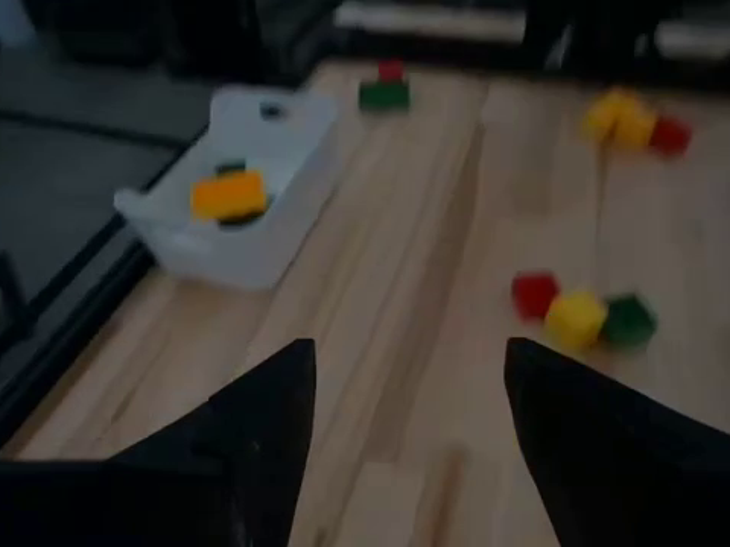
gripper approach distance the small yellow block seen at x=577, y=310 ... 23.9 centimeters
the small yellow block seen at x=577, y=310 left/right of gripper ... Right
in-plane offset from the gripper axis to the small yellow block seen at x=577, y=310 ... Right 14.3 centimeters; down 9.2 centimeters
